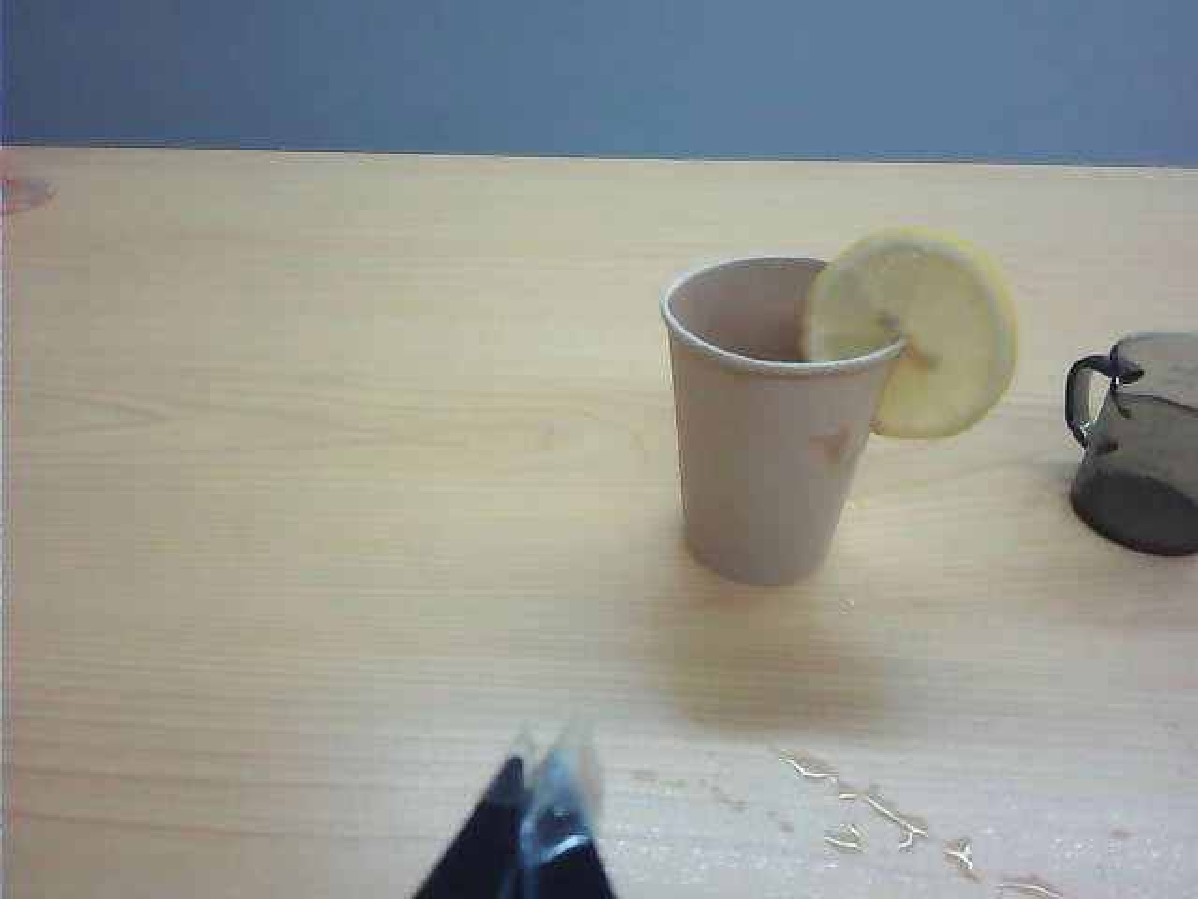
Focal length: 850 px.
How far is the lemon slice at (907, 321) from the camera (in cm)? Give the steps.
Actual span ~ 6.0 cm
Endpoints: (842, 254), (992, 408)
Apparent span = sqrt((992 - 842)**2 + (408 - 254)**2) = 215 px
Depth = focal length * actual span / apparent span = 850 * 6.0 / 215 = 23.7 cm
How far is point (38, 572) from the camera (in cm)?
29.8
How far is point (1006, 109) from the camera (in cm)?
64.5
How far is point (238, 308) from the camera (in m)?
0.460
